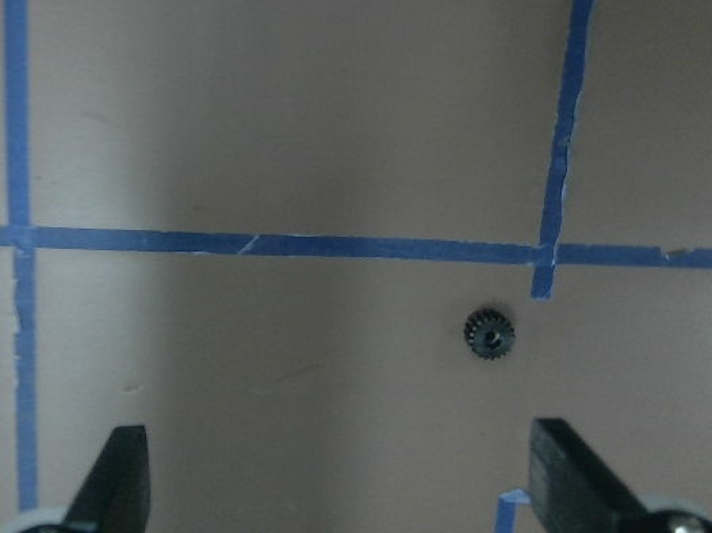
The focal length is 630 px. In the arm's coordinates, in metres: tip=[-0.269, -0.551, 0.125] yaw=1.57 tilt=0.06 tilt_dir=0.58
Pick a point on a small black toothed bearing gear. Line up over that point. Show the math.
Small black toothed bearing gear: at (490, 336)
Spot straight below the gripper: (304, 286)
Offset right in the image ≈ 0.089 m
Offset up in the image ≈ -0.026 m
Image right, in the arm's axes = (cos(yaw), sin(yaw)) = (cos(1.57), sin(1.57)) = (0.001, 1.000)
Image up, in the arm's axes = (-sin(yaw), cos(yaw)) = (-1.000, 0.001)
Move = offset right × image right + offset up × image up = 0.089 × (0.001, 1.000) + (-0.026) × (-1.000, 0.001) = (0.026, 0.089) m
Target = tip + move = (-0.269, -0.551) + (0.026, 0.089) = (-0.243, -0.462) m
Length of the move = √(0.026² + 0.089²) = 0.093 m
Lined up already (within 0.02 m)? 0.093 ≥ 0.02, so no
